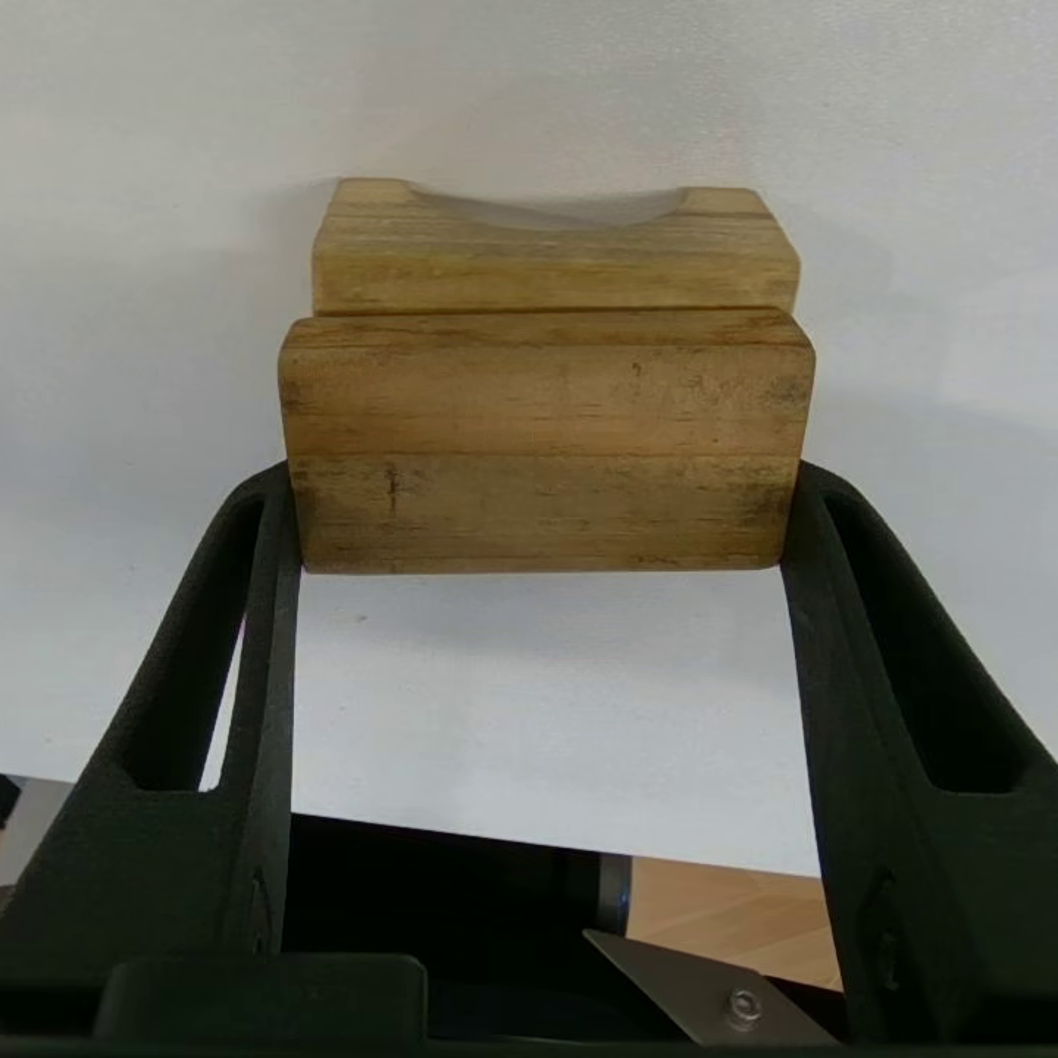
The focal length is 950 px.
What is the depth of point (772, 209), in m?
0.133
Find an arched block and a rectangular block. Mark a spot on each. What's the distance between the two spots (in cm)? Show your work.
Arched block: pixel (553, 249), depth ~ 12.6 cm
Rectangular block: pixel (548, 443), depth ~ 12.4 cm
Offset in the image plane ~ 2.6 cm
Depth offset = 12.6 - 12.4 = 0.2 cm
Total distance = sqrt(offset in the image plane**2 + depth offset**2) = sqrt(2.6**2 + 0.2**2) = 2.6 cm
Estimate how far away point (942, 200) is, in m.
0.131
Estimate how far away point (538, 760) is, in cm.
19.8
